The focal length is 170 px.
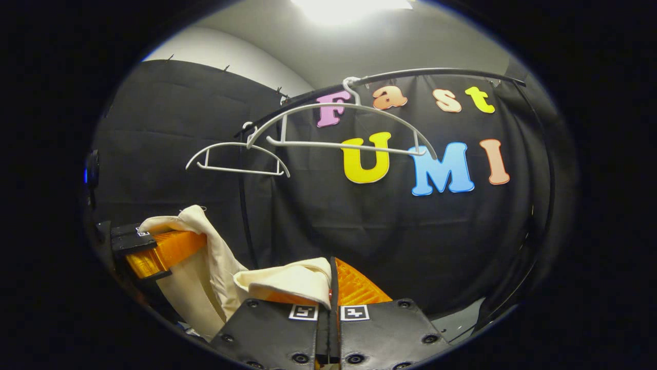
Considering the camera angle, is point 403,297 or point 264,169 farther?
point 264,169

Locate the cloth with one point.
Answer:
[287, 282]

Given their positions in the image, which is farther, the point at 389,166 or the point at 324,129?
the point at 324,129

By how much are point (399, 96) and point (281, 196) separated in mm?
1069

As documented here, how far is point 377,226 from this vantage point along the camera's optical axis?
2.513 feet

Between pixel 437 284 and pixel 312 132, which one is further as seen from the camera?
pixel 312 132

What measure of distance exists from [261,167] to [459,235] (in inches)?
47.23

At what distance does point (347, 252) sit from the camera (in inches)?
31.87

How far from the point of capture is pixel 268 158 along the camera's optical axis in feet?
3.366

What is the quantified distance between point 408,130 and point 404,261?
0.791m

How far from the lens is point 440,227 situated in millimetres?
639

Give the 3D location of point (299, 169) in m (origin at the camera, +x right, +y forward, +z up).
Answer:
(-0.184, 0.996, 0.136)

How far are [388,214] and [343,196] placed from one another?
0.835ft

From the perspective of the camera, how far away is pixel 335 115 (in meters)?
0.998

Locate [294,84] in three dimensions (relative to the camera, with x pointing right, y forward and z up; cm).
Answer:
(-54.8, 207.9, 188.5)

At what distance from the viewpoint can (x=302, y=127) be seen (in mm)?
1095

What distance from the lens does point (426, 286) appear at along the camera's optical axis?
60.4cm

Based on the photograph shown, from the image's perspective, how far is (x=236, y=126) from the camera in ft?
2.700
